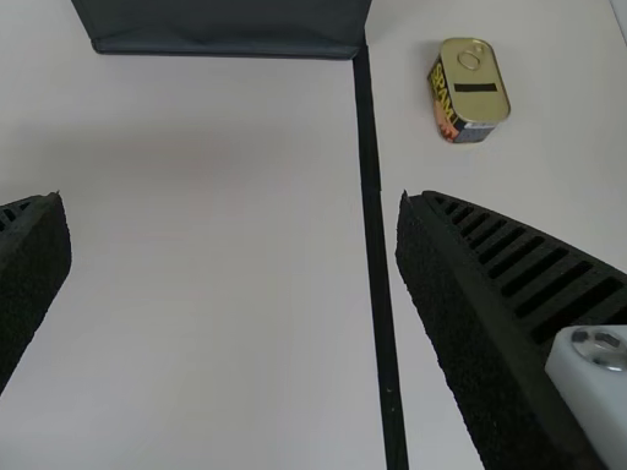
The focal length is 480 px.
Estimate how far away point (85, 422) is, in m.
0.38
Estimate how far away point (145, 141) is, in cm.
48.4
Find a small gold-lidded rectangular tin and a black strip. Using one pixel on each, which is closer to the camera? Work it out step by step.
Small gold-lidded rectangular tin: pixel (467, 85), depth ≈ 46.6 cm
Black strip: pixel (363, 91), depth ≈ 51.3 cm
Depths: 46.6 < 51.3
Closer to the camera: small gold-lidded rectangular tin
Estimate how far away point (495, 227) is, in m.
0.10
